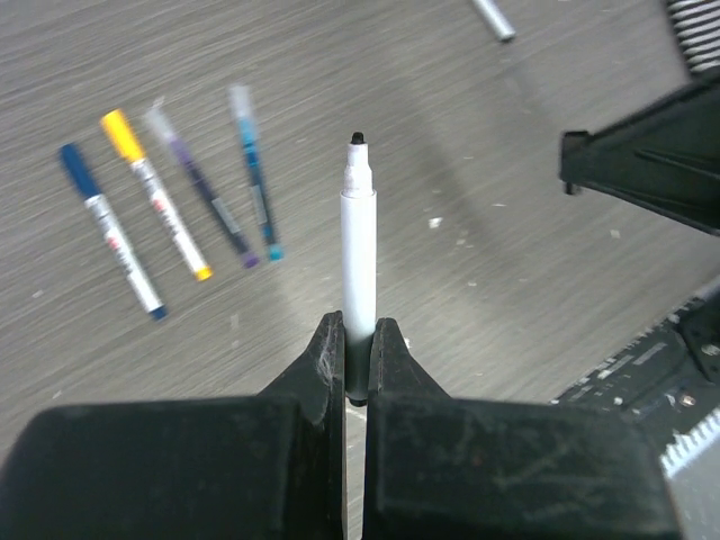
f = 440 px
[request] Looking at this photo, what's the depth of point (336, 291)? No need to be exact.
[reply] 36 centimetres
[request] distance from camera to point (694, 506)? No need to be exact.
[reply] 42 centimetres
[request] If I'm looking through this camera, how far away is point (453, 299)? No need to be exact.
[reply] 38 centimetres
[request] Report the depth value at point (681, 300). No need to be exact.
[reply] 43 centimetres
[request] Is point (138, 99) further away from the camera than point (664, 80)? Answer yes or no.
[reply] no
[request] How far off is point (244, 375) from whoever took this picture? No need to be exact.
[reply] 34 centimetres
